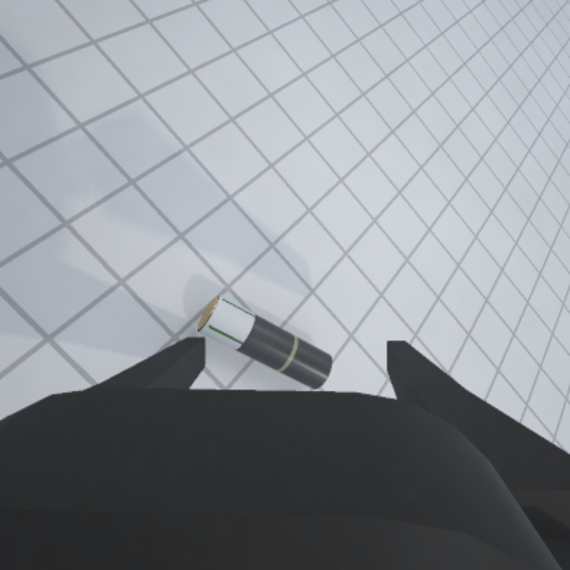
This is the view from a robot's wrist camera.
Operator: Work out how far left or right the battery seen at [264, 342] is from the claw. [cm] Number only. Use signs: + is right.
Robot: -1
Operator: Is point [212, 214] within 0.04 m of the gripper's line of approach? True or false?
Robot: False
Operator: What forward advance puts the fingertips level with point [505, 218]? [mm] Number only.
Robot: 122
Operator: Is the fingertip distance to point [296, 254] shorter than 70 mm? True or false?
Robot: True
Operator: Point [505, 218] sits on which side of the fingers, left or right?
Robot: right
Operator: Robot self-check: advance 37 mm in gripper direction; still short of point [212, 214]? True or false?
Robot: False
